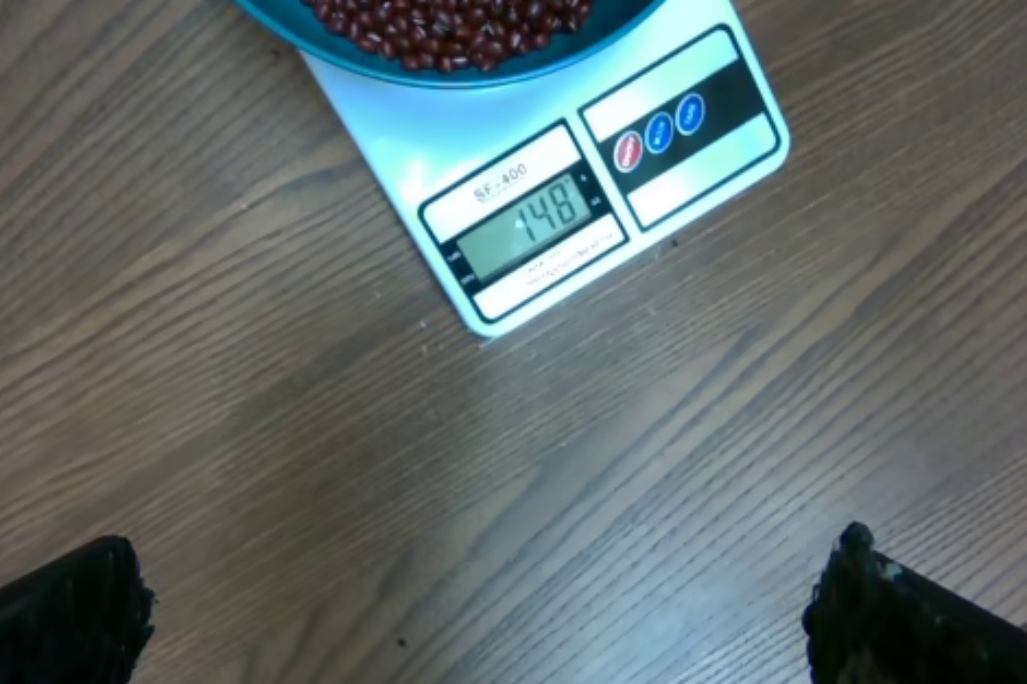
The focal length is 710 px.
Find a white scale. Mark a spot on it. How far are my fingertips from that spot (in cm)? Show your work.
Where the fingertips would meet: pixel (487, 578), depth ≈ 9.5 cm
White scale: pixel (542, 173), depth ≈ 27.9 cm
Forward = object depth − fingertip depth = 27.9 − 9.5 = 18.4 cm
Right of the fingertips ≈ 2.0 cm
Down from the fingertips ≈ -9.4 cm
Distance = √(forward² + right² + down²) = √(18.4² + 2.0² + (-9.4)²) = 20.8 cm
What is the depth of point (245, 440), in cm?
30.3
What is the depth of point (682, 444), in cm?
31.7
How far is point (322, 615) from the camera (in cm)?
31.4
